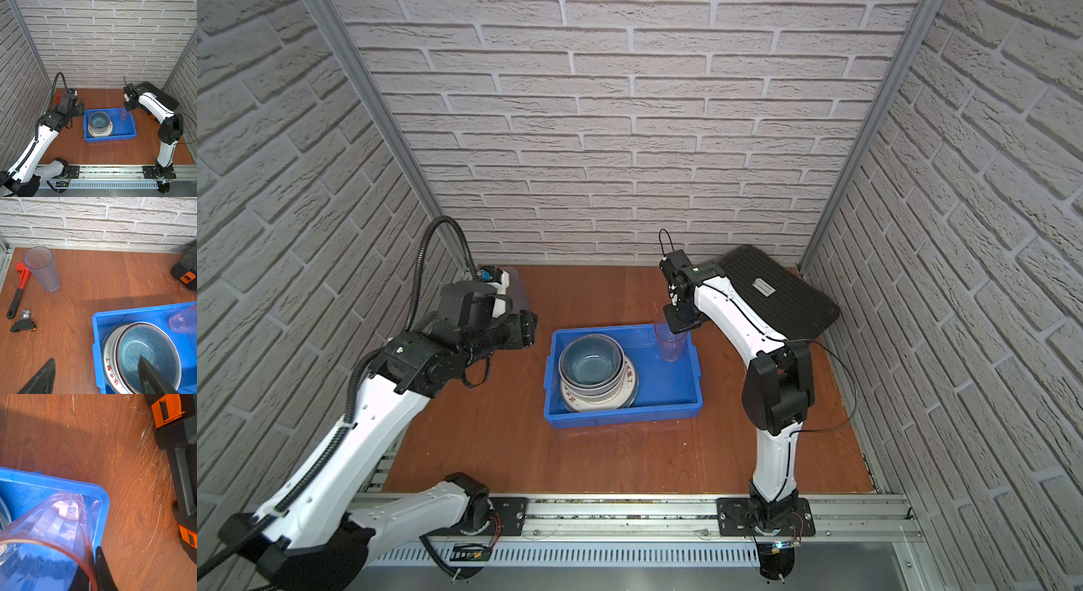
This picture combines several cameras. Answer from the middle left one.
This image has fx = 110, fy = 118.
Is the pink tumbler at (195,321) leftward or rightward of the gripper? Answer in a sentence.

From the hand's current position, the pink tumbler at (195,321) is to the right.

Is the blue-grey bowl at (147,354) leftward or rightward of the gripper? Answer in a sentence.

From the hand's current position, the blue-grey bowl at (147,354) is to the right.

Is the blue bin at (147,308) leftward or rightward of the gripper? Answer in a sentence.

From the hand's current position, the blue bin at (147,308) is to the right.

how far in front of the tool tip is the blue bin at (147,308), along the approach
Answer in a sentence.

Only counting the approach direction, the blue bin at (147,308) is forward of the fingertip plane by 22.8 cm.

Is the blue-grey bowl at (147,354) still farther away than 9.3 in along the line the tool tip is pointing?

No

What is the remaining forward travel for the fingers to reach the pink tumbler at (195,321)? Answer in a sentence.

Along the tool axis, the pink tumbler at (195,321) sits beyond the tool tip by 18.3 cm.

